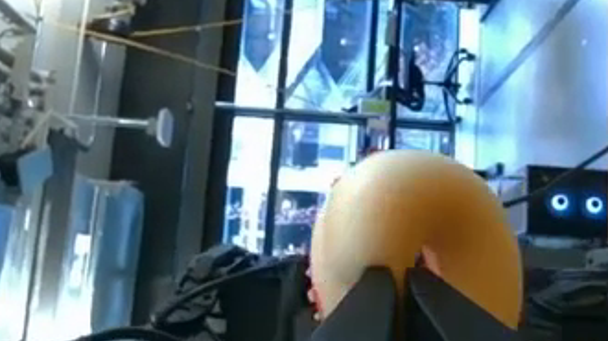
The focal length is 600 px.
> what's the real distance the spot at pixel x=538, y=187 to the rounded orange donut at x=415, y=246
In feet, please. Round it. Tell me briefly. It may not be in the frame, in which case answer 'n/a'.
About 7 feet, straight-line.
